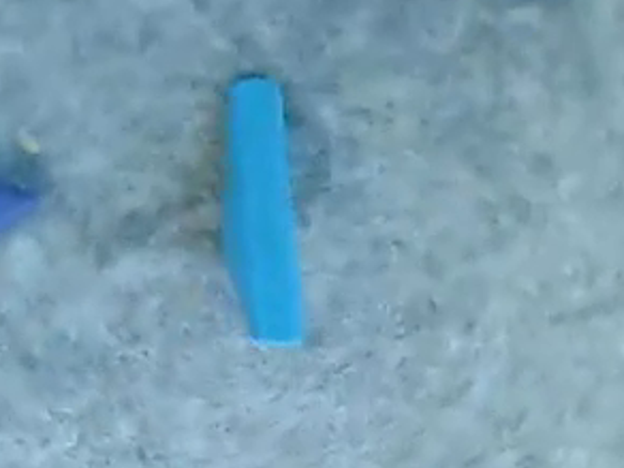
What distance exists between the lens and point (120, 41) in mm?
167

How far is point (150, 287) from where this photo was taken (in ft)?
0.59

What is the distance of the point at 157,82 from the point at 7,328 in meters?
0.06

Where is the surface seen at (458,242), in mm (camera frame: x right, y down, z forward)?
(28, 2, 184)

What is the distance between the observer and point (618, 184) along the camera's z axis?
0.18 m

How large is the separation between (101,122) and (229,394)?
0.06 metres

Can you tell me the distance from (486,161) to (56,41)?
7.9 cm

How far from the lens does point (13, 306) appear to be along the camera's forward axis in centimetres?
17.9

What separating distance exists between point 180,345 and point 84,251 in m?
0.03

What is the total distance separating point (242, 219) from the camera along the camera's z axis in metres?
0.16

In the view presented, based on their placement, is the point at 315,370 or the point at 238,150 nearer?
the point at 238,150

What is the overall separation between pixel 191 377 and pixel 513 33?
0.285 ft

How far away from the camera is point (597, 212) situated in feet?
0.61

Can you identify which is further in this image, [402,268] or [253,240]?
[402,268]

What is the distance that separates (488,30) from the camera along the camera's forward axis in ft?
0.57

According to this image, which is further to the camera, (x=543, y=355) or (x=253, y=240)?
(x=543, y=355)

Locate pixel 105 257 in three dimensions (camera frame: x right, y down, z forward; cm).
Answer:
(-3.8, 0.4, 17.8)

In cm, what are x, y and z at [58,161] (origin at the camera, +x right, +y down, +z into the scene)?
(-4.5, -1.3, 17.2)

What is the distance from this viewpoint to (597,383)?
7.77 inches

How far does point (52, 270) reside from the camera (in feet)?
0.58

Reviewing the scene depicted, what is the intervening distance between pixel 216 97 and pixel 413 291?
2.07 inches
